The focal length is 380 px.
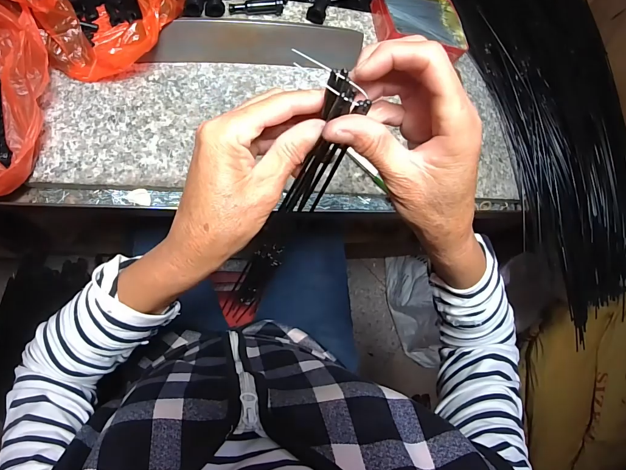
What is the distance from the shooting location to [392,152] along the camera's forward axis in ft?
0.603

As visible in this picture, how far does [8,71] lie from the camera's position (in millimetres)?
245

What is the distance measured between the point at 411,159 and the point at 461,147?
28 millimetres

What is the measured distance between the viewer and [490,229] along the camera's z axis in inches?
37.00

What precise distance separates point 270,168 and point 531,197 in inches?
17.54

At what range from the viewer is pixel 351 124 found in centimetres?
17.2

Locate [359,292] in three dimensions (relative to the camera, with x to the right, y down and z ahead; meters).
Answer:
(0.151, 0.182, 1.190)

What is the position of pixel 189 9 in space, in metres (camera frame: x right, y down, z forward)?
(-0.133, -0.263, 0.361)

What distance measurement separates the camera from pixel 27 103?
27.1 centimetres

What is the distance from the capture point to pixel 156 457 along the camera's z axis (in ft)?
0.590

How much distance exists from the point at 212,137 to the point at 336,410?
0.195m

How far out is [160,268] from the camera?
202 millimetres

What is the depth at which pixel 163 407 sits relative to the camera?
22.0 centimetres

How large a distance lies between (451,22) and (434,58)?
1.357 ft

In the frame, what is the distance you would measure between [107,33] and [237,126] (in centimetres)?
30.6

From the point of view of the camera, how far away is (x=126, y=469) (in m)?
0.166

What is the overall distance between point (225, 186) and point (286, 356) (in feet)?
0.744

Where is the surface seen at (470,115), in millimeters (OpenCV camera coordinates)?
(80, -54, 165)
